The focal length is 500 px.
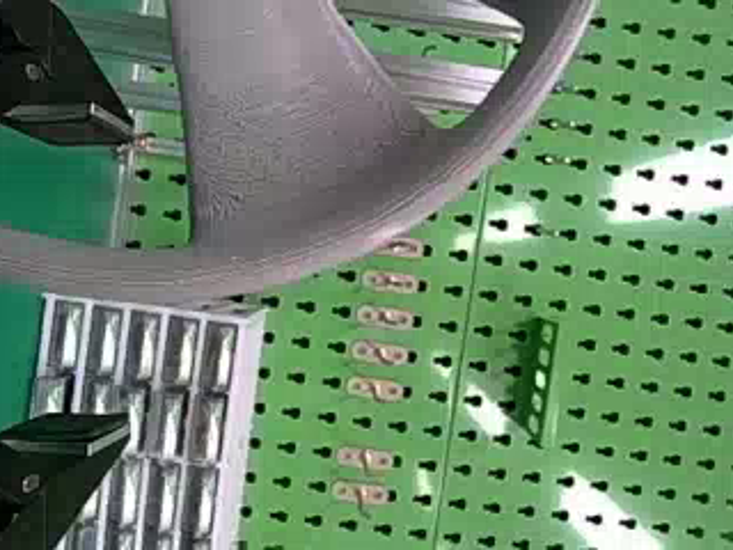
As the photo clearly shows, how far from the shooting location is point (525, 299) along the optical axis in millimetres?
705

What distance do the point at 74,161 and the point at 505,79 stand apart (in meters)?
0.556

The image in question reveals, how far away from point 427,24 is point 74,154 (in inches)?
18.21

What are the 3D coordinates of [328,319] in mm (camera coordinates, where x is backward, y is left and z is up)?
(-685, 53, -62)

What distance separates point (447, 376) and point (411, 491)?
171mm

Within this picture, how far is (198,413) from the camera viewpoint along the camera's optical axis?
52.2 centimetres

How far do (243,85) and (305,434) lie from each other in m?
0.603

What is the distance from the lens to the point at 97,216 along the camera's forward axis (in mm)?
615

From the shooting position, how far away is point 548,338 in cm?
65.3

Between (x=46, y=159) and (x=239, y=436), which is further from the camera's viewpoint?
(x=239, y=436)

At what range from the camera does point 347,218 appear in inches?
5.49

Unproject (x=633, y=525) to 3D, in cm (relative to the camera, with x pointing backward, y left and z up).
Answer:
(-71.6, -38.6, -36.4)

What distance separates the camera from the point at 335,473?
2.255 ft

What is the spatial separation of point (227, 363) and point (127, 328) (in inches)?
4.55

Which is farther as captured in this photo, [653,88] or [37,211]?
[653,88]

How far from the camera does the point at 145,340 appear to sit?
522 millimetres

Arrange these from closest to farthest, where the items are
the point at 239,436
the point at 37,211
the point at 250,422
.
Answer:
the point at 37,211 → the point at 239,436 → the point at 250,422

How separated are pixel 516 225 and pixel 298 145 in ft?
1.920

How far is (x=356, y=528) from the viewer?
2.273 ft

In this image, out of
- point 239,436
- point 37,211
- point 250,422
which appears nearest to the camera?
point 37,211

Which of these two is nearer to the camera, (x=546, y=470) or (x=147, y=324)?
(x=147, y=324)

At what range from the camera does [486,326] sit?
698 millimetres

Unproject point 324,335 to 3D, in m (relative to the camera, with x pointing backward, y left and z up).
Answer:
(-0.685, 0.059, -0.084)
